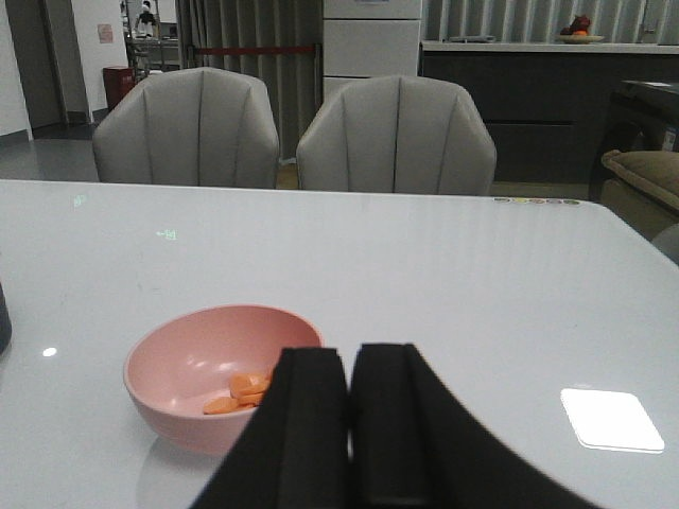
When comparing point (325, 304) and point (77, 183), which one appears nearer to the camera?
point (325, 304)

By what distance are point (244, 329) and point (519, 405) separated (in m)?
0.23

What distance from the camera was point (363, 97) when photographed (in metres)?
1.34

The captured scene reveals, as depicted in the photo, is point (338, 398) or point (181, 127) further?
point (181, 127)

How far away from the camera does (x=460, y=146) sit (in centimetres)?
125.9

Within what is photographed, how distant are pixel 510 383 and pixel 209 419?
0.26m

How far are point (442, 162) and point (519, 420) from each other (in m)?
0.98

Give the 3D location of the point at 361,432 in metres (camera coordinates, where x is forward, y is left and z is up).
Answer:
(0.091, -0.004, -0.033)

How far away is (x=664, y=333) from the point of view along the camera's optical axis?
0.51m

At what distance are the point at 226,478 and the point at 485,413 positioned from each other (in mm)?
361

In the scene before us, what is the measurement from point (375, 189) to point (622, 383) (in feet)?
3.19

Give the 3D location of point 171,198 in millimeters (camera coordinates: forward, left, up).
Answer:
(880, 277, 73)

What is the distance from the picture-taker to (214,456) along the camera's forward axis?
0.35 m

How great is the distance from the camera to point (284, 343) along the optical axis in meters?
0.42

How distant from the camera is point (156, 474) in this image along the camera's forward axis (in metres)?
0.34

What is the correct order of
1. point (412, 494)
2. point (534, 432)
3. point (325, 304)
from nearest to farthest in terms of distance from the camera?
1. point (412, 494)
2. point (534, 432)
3. point (325, 304)

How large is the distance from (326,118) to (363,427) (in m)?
1.25

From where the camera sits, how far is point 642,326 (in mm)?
523

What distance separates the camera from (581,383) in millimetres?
436

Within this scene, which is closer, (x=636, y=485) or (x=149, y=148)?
(x=636, y=485)

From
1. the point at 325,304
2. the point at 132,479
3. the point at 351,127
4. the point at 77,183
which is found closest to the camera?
the point at 132,479

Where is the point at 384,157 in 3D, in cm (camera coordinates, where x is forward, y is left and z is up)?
(135.4, -12.5, 22.0)

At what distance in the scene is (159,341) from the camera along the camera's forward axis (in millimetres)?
390
